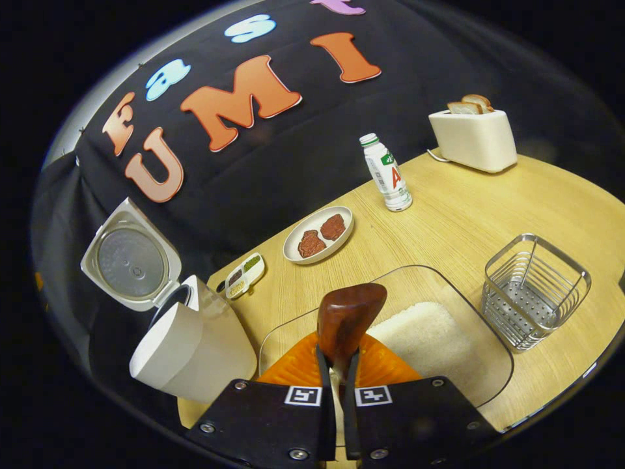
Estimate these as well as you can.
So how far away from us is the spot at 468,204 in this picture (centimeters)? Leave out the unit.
30.4

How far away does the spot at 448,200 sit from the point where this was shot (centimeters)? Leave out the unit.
34.9

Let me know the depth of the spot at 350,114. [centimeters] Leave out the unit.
58.6

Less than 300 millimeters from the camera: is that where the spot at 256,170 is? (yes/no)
no

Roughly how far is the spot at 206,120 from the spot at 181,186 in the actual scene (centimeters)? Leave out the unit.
31.4

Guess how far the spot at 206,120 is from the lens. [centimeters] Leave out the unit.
56.2

